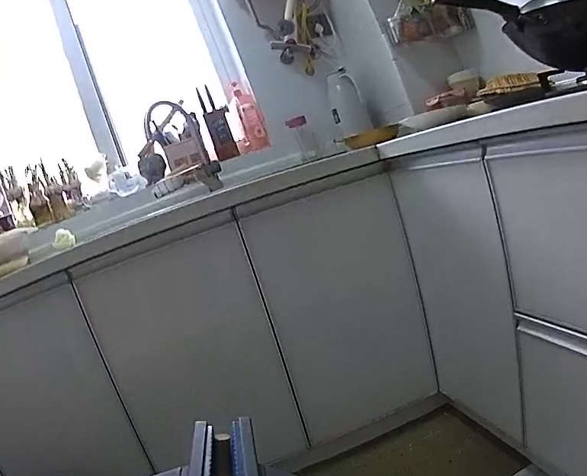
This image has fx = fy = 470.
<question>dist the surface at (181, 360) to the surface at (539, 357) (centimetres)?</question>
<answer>77.2 centimetres</answer>
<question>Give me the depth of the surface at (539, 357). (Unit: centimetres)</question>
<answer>77.6 centimetres</answer>
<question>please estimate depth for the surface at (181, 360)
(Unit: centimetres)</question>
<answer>103.2 centimetres</answer>
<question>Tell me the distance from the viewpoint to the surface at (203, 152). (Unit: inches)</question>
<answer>59.3 inches</answer>
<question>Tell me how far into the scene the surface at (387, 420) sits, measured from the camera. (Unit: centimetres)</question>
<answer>119.7 centimetres</answer>
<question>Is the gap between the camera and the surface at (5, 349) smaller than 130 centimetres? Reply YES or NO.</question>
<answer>YES</answer>
